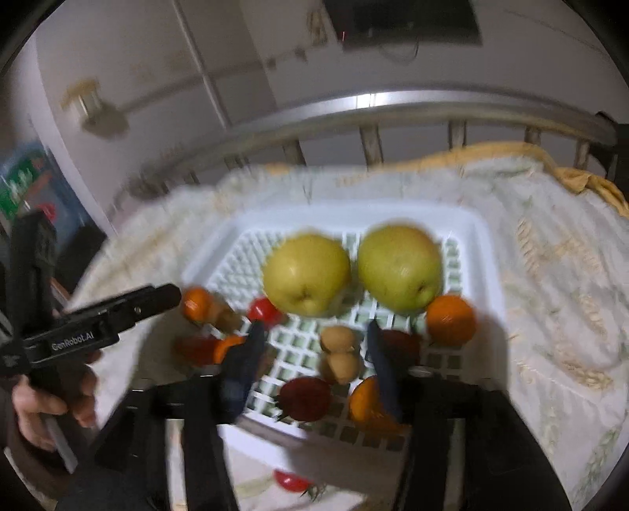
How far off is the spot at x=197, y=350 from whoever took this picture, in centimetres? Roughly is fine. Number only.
18
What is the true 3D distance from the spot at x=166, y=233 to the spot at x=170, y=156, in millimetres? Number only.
218
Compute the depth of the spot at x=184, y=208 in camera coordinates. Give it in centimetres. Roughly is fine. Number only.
42
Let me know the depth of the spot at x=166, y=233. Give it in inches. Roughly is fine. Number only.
16
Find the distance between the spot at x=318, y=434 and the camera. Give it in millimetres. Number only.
133
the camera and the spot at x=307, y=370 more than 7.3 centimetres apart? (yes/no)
Yes
